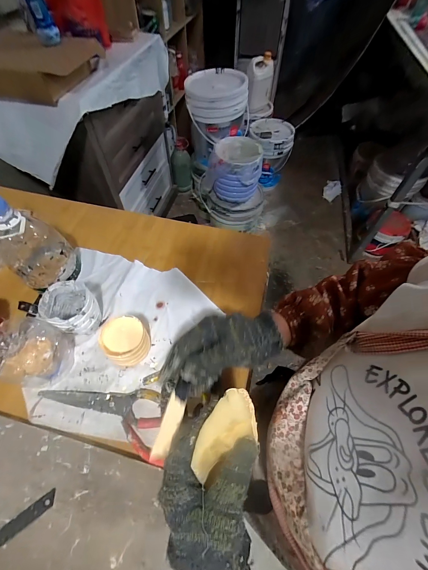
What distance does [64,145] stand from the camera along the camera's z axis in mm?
831

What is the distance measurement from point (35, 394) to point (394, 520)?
0.424 meters

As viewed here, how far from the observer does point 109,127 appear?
99.6 cm

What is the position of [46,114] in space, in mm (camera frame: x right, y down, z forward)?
(-536, -543, 808)

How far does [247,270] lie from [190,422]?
1.013ft

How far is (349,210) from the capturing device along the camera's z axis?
1.729 metres

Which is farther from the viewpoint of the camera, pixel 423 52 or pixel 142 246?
pixel 423 52

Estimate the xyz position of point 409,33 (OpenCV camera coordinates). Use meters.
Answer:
(0.861, -1.108, 1.123)

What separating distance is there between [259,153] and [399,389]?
118.1 cm

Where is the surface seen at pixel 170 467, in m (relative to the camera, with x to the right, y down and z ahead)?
(-0.037, 0.158, 0.218)

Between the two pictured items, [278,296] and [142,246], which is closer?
[142,246]

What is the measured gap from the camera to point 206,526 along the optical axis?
0.192 meters

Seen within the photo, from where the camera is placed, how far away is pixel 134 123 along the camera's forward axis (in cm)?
115.6

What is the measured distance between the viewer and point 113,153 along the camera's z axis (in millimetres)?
1084

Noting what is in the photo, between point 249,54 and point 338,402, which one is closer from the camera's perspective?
point 338,402

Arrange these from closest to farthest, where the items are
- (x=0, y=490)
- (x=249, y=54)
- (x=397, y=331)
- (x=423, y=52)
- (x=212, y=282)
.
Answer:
(x=397, y=331), (x=0, y=490), (x=212, y=282), (x=423, y=52), (x=249, y=54)

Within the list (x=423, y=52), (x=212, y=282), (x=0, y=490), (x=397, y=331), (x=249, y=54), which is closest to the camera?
(x=397, y=331)

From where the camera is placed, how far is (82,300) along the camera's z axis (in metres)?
0.440

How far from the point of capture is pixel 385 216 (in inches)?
48.49

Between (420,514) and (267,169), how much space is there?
6.077 ft

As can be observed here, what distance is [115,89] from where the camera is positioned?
92.7cm

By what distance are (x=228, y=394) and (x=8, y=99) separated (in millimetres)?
1132

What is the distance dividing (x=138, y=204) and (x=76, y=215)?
921mm
